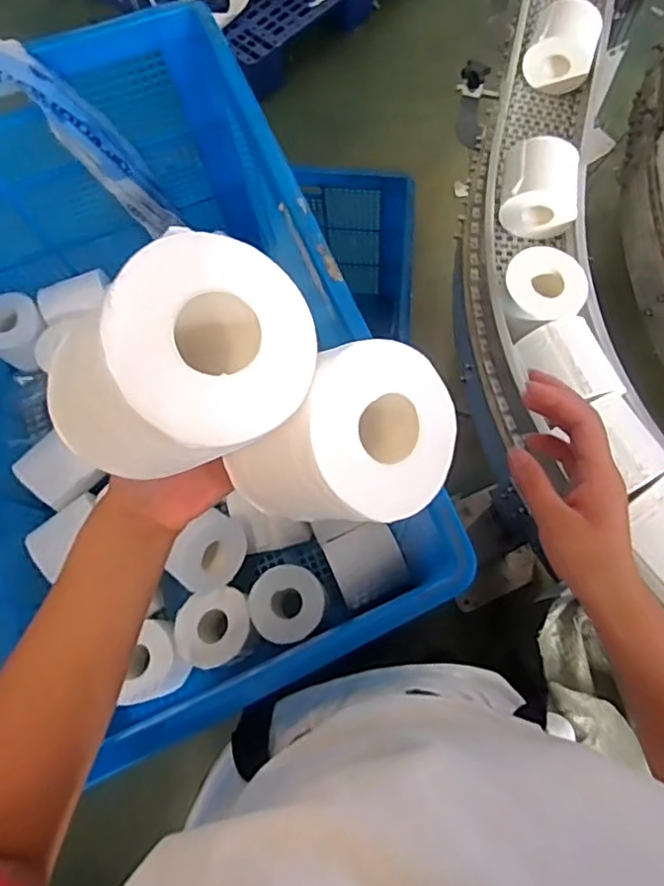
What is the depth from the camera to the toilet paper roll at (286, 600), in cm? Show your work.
Opposite edges: (286, 564), (286, 646)
True size across the line of sight ≈ 12.2 cm
Size in the image = 646 - 564 = 82 px
Focal length ≈ 600 px
Depth = focal length · true size / size in the image = 600 · 12.2 / 82 = 89.3 cm
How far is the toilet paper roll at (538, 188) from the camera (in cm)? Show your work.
Opposite edges: (538, 136), (538, 240)
True size across the line of sight ≈ 15.4 cm
Size in the image = 240 - 136 = 104 px
Depth = focal length · true size / size in the image = 600 · 15.4 / 104 = 88.8 cm
